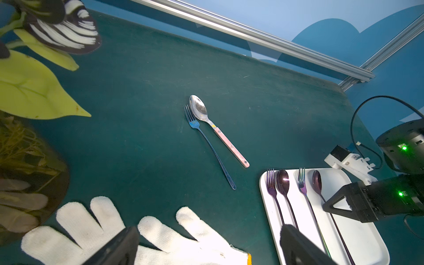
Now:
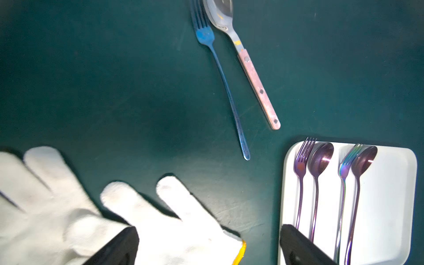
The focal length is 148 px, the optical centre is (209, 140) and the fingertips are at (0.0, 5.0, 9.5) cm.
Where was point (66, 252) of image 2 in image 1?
out of view
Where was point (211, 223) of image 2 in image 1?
[221, 241]
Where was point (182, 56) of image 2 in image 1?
[183, 135]
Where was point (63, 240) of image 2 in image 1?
out of view
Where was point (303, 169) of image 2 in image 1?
[274, 191]
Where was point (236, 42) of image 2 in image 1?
[212, 125]
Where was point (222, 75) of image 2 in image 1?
[207, 141]
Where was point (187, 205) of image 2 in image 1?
[200, 228]
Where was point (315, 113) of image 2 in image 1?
[268, 155]
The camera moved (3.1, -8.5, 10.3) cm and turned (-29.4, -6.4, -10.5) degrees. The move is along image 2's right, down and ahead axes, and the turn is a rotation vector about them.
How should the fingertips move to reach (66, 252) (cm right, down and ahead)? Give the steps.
Same point in image 1: out of view, so can't triangulate
Estimated depth ≈ 16.0 cm
Right of the camera ≈ -15.5 cm
Down from the camera ≈ 11.2 cm
From the fingertips = (right, down, depth) - fingertips = (-15.5, 11.2, 16.0) - (0.0, 5.0, 9.5) = (-15.5, 6.2, 6.5) cm
Between the fingers? no
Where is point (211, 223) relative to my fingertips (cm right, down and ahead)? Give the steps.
Same point in image 1: (221, 241)
Lens distortion: small
Corrected for the turn = (221, 241) rotated by (29.4, 6.4, 10.5) degrees = (225, 155)
Disparity in y = 155 - 223 = -68 px
Pixels from centre = 155 - 140 = 15 px
Depth = (focal length × move down - pixels from centre × move ahead) / disparity = (148 × (-8.5) - 15 × 10.3) / (-68) = (-1258 - 154.5) / (-68) = -1412.5 / (-68) = 20.8 cm
Right of the camera ≈ 0.3 cm
Down from the camera ≈ 10.8 cm
From the fingertips = (right, down, depth) - fingertips = (0.3, 10.8, 20.8) - (0.0, 5.0, 9.5) = (0.3, 5.8, 11.3) cm
Between the fingers? no
